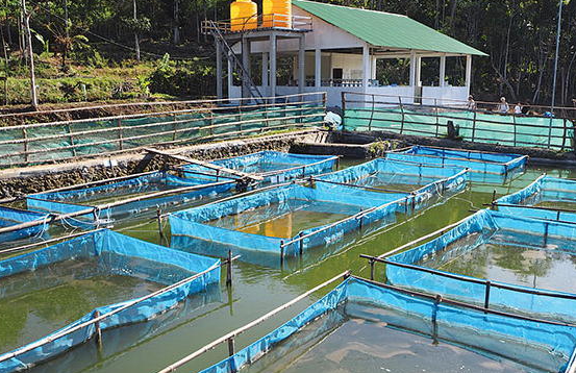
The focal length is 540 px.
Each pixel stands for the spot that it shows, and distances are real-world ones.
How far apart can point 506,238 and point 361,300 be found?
4.88 meters

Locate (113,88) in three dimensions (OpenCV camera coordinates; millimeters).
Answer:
(-10961, -6169, 33853)

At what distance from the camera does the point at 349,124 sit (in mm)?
22943

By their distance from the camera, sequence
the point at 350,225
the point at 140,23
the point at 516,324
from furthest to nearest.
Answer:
the point at 140,23 > the point at 350,225 > the point at 516,324

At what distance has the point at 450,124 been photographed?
819 inches

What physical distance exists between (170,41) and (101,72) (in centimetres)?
1417

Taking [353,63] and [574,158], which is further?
[353,63]

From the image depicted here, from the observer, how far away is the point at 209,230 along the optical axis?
10.6 meters

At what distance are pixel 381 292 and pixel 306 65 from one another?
25.0 metres

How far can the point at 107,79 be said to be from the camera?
114 ft

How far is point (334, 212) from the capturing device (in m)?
13.3

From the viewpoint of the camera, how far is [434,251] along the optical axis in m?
10.0

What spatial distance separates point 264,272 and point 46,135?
8626mm

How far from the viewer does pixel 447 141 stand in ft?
68.2

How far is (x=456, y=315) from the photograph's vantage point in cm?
712

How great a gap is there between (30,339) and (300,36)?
2180cm

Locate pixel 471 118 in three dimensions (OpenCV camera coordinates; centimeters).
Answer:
(727, -271, 2135)

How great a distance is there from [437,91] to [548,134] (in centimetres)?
1173

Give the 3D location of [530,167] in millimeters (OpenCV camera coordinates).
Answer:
(8577, -682, 19043)

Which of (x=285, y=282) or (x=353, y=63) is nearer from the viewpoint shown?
(x=285, y=282)

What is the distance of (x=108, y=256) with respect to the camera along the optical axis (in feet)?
32.9

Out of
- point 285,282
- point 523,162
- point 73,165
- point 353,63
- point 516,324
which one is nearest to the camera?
point 516,324

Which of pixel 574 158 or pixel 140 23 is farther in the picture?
pixel 140 23
